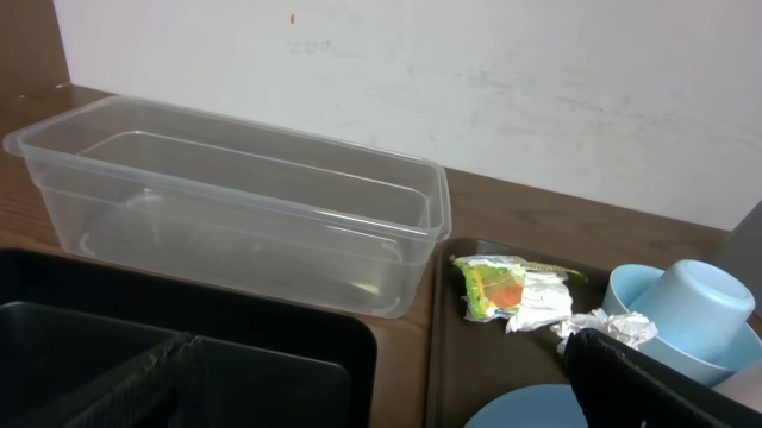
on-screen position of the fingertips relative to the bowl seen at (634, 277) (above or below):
below
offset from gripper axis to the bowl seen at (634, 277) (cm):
right 23.9 and down 14.4
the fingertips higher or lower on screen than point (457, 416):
higher
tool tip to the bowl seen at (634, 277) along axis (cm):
23.3
